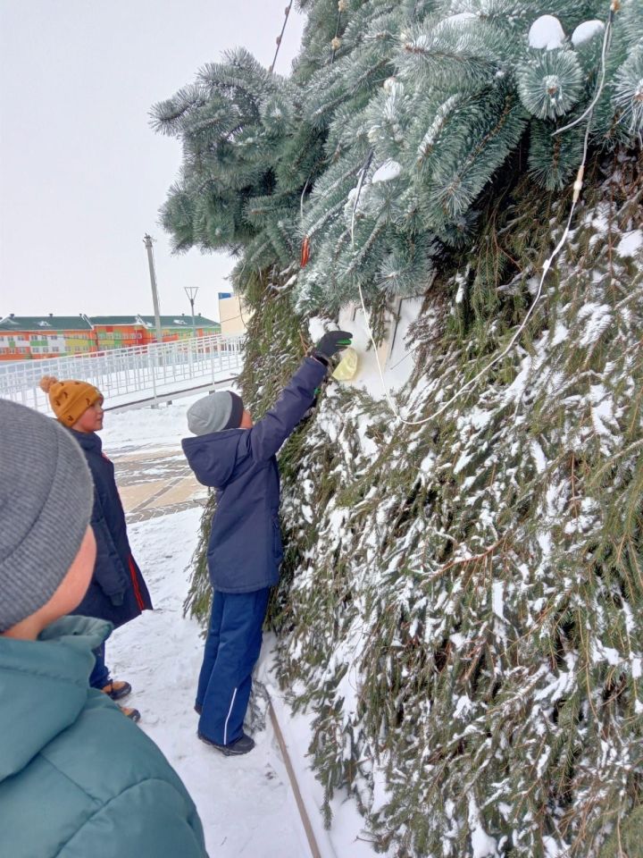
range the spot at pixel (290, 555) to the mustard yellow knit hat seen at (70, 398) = 1.0 metres
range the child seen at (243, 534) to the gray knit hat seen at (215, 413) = 0.4 metres
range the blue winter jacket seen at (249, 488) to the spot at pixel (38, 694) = 1.3 metres
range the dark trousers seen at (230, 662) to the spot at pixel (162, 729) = 0.4 metres
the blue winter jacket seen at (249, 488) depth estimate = 2.1 metres
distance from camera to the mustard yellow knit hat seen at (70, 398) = 2.3 metres
